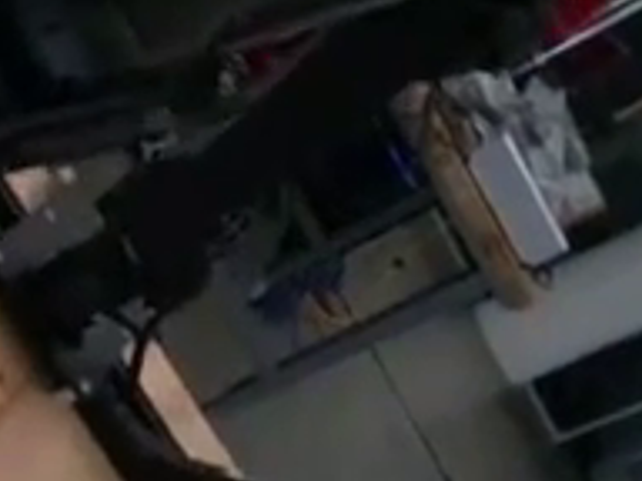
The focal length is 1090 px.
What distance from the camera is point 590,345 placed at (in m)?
5.551

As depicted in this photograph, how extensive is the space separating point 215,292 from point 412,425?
2004 mm

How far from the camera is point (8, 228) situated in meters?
0.757

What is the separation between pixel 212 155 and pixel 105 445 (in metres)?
0.240

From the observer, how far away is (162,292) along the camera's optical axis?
28.49 inches

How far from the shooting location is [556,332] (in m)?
5.547

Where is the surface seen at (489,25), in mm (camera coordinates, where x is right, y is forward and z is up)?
(71, 507, 93)

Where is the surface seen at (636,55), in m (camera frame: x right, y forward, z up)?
(1.124, 4.286, 0.658)

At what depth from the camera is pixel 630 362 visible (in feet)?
18.225

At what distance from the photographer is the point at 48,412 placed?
71.1 centimetres

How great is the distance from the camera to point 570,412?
5647 mm

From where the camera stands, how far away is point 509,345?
5.591 meters

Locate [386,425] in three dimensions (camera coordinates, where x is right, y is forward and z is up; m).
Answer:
(0.273, 4.763, -0.813)

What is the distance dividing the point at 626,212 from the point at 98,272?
4826 millimetres

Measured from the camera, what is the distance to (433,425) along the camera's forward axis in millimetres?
5306
